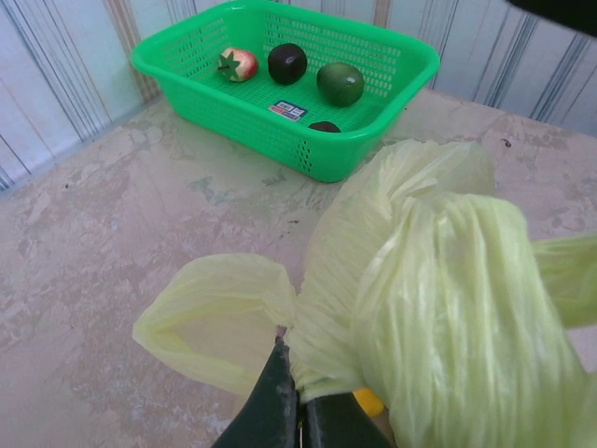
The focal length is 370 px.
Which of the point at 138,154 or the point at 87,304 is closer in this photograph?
the point at 87,304

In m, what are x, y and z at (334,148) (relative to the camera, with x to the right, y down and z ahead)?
(0.042, -0.078, 0.388)

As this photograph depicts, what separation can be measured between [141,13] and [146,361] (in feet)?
1.671

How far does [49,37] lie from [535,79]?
695 mm

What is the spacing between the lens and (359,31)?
0.525 metres

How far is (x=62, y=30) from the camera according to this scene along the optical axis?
0.471 metres

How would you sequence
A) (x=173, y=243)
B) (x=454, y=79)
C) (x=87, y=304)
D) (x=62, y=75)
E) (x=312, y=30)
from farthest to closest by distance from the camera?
(x=454, y=79)
(x=312, y=30)
(x=62, y=75)
(x=173, y=243)
(x=87, y=304)

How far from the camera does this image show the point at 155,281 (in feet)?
1.211

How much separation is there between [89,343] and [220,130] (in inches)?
12.17

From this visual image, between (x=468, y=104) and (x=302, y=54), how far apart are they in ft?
0.895

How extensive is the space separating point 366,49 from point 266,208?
0.965ft

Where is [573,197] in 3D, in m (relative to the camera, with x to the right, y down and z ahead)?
(0.337, -0.029, 0.434)

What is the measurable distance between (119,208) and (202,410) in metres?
0.260

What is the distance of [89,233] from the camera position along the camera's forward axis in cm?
41.0

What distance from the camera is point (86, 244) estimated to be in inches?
15.80

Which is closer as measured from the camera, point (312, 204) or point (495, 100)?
point (312, 204)

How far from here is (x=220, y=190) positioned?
452 millimetres

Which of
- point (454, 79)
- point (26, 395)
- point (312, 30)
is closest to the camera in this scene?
point (26, 395)

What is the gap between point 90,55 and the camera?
20.18 inches

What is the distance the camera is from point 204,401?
11.58 inches

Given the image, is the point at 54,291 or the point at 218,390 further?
the point at 54,291

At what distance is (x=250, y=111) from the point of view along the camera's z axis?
0.395 metres

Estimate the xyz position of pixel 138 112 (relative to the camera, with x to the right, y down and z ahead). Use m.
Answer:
(-0.259, -0.181, 0.599)
